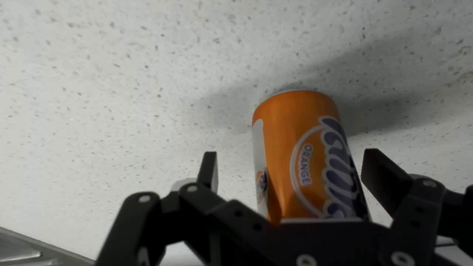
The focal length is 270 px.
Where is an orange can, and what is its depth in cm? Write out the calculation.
Position in the image: (299, 155)
Edge pixels: (254, 160), (350, 154)
Apparent span = sqrt((350 - 254)^2 + (160 - 154)^2) = 96 px
Real span: about 5.4 cm
Distance = focal length * real span / apparent span = 270 * 5.4 / 96 = 15.2 cm
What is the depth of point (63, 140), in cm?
21.4
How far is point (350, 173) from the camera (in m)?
0.140
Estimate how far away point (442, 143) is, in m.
0.211
